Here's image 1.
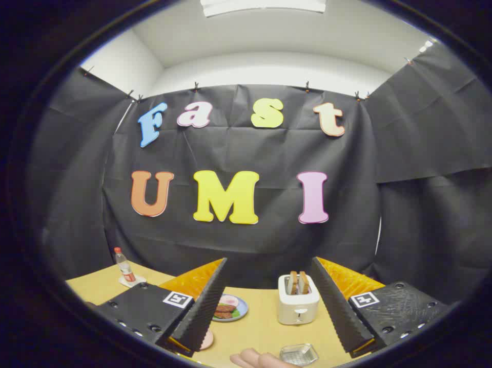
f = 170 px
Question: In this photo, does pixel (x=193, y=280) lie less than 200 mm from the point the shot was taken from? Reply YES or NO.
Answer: YES

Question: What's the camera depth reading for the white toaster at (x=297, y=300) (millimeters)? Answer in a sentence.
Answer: In camera coordinates, the white toaster at (x=297, y=300) has a depth of 334 mm.

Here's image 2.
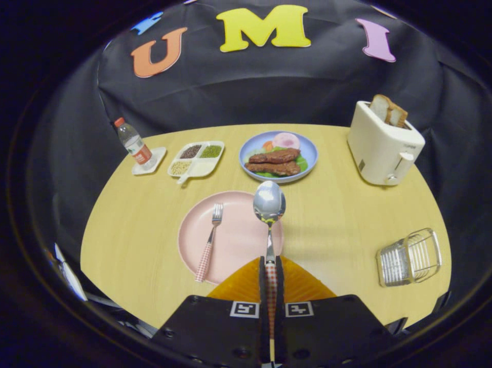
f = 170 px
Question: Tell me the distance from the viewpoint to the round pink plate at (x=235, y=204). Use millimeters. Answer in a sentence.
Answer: Seen from the camera, the round pink plate at (x=235, y=204) lies at a depth of 350 mm.

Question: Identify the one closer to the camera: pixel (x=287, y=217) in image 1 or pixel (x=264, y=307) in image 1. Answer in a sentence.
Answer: Of pixel (x=287, y=217) in image 1 and pixel (x=264, y=307) in image 1, nearest the camera position is pixel (x=264, y=307) in image 1.

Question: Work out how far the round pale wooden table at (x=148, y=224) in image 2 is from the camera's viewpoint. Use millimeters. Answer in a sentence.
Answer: From where the picture was taken, the round pale wooden table at (x=148, y=224) in image 2 is about 358 mm away.

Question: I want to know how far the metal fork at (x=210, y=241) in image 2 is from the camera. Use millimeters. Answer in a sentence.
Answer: Looking through the camera, the metal fork at (x=210, y=241) in image 2 is about 291 mm away.

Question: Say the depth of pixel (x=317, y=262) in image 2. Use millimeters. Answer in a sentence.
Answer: The range from the camera to pixel (x=317, y=262) in image 2 is 242 mm.

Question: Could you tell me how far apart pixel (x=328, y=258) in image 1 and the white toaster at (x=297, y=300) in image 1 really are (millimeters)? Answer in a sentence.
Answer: The white toaster at (x=297, y=300) in image 1 lies at a distance from pixel (x=328, y=258) in image 1 of about 522 mm.

